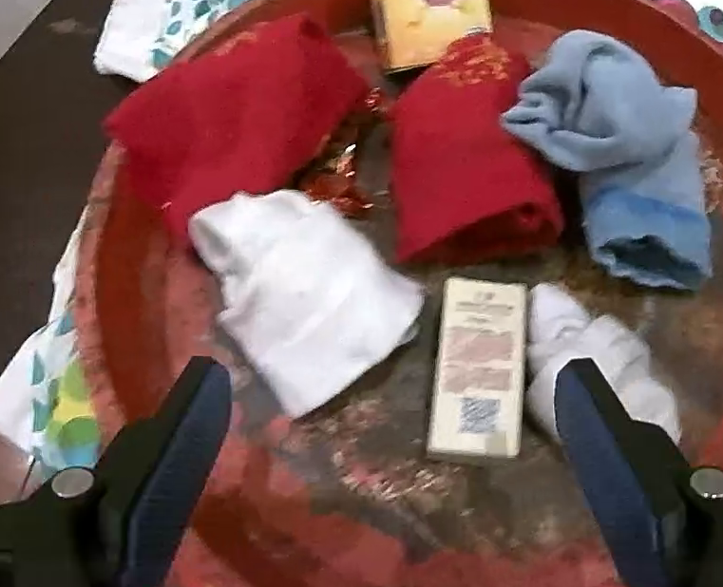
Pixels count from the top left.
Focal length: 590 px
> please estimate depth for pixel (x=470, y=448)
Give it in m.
Roughly 0.178 metres.
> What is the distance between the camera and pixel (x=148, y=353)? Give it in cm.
Roughly 21.3 centimetres.
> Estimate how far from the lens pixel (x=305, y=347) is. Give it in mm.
Roughly 186 millimetres.
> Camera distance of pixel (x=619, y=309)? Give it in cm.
Roughly 22.4 centimetres.
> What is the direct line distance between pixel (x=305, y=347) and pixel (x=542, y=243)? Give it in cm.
Roughly 10.1 centimetres.
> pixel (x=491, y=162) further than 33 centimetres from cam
Nope.
